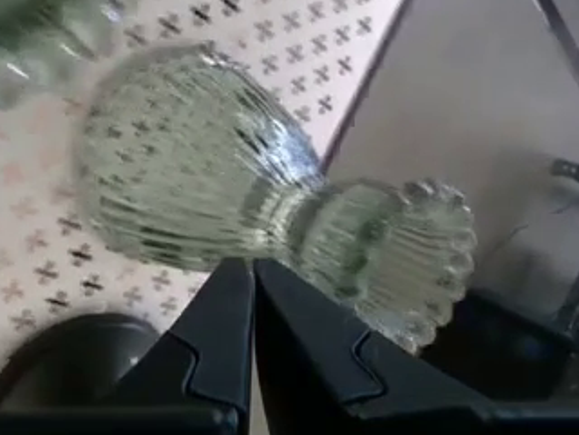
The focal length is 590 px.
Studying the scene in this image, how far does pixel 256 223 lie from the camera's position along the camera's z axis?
0.492 feet

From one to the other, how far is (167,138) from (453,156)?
211.2 centimetres

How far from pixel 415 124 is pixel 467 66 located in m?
0.298

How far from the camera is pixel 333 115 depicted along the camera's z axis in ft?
0.739

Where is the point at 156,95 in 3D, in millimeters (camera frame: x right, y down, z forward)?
(-38, -35, 163)

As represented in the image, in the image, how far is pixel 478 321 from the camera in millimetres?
2375

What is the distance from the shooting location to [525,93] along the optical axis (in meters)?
2.377

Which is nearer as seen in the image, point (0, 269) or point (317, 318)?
point (317, 318)

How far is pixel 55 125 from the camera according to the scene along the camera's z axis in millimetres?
151

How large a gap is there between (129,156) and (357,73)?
0.102 meters

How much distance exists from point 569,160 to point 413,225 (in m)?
2.978

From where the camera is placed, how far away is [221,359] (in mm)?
69

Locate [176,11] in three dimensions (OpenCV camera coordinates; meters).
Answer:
(-0.033, -0.059, 0.165)

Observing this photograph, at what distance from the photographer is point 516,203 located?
262.6 cm

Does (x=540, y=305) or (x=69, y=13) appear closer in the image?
(x=69, y=13)

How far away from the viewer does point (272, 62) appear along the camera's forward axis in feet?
0.644

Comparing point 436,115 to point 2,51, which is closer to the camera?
point 2,51
